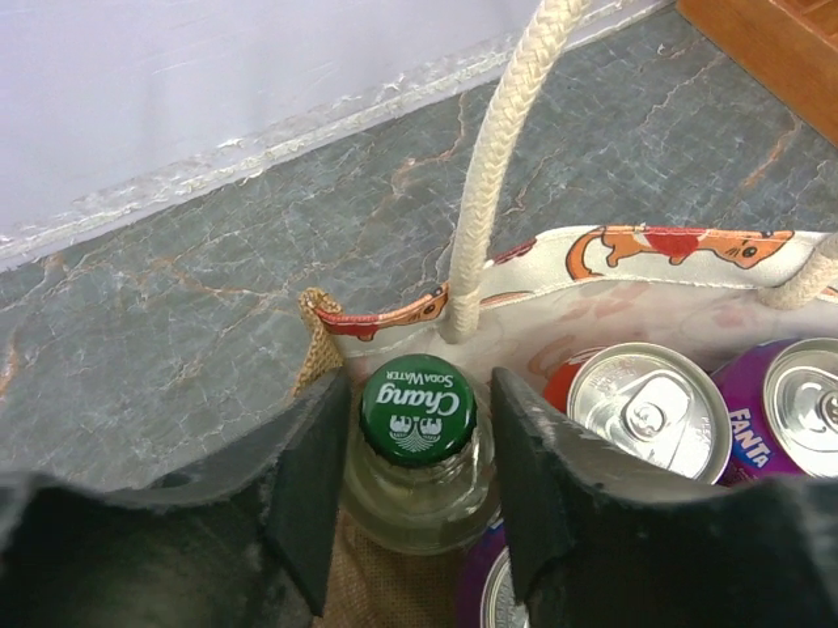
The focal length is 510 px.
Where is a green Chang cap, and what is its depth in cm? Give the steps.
Position in the image: (417, 402)
Endpoints: (362, 410), (475, 410)
Size in pixels = 475 - 362 = 113 px
Actual size: about 2.6 cm
Depth = focal length * actual size / size in pixels = 510 * 2.6 / 113 = 11.7 cm
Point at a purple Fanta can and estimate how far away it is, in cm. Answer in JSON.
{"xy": [778, 389], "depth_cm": 17.4}
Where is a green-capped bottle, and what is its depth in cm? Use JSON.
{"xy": [420, 487], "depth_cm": 13.5}
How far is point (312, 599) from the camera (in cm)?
10.1
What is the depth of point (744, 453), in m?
0.174
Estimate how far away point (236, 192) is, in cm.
34.8
